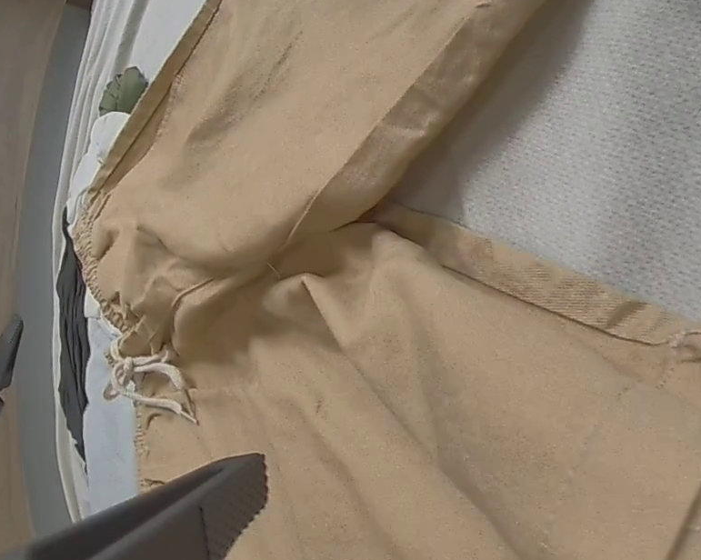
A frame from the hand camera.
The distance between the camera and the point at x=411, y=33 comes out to 0.155 m.
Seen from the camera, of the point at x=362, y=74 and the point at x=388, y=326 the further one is the point at x=362, y=74.
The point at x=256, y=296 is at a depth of 0.223 m.
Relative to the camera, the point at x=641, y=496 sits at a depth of 0.075 m.
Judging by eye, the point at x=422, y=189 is 0.162 m from the camera.
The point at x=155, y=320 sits 0.293 m from the camera.
